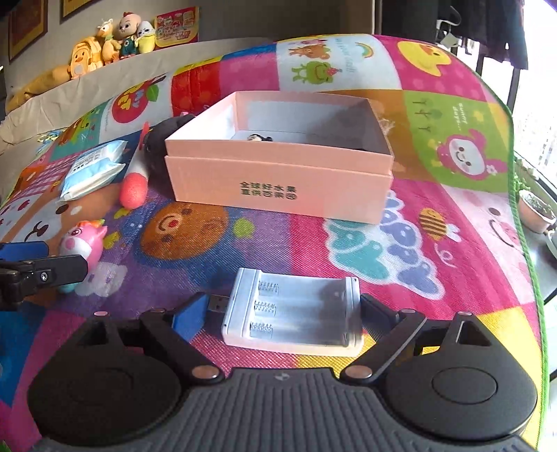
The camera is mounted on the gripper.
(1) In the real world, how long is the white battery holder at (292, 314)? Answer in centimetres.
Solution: 6.6 cm.
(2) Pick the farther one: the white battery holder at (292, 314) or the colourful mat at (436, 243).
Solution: The colourful mat.
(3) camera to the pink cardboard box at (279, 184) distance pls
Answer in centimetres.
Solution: 20.9 cm.
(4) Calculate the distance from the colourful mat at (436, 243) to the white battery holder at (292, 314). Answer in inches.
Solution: 6.2 in.
